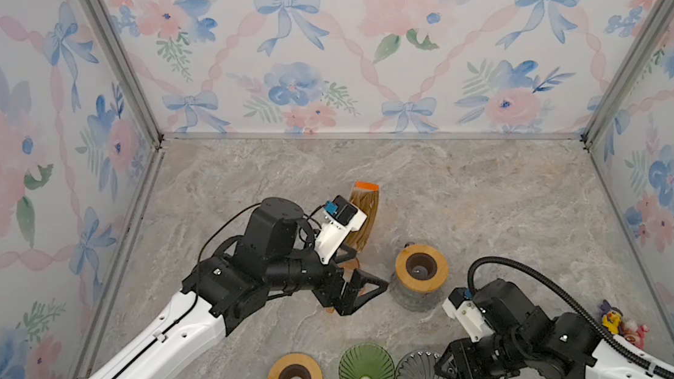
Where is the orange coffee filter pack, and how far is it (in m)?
(365, 196), 1.010 m
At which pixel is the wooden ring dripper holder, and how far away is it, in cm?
(432, 283), 85.2 cm
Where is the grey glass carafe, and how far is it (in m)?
(412, 299), 0.897 m
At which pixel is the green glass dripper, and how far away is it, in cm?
(366, 372), 83.2 cm
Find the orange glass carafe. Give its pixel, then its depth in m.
(349, 269), 0.639 m
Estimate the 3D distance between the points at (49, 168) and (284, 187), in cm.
49.4
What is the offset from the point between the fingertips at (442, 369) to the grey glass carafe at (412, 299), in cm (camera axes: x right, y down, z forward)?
-3.6, -9.2, 11.0
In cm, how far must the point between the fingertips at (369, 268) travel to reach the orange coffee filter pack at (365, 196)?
30.8
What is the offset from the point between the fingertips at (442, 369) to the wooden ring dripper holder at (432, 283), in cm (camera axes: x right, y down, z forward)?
-0.5, -13.5, 6.5
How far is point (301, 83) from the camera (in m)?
1.16
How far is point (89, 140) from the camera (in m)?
0.98
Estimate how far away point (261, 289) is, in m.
0.55
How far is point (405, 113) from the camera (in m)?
1.24
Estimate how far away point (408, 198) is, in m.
1.12
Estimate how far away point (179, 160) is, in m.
1.19
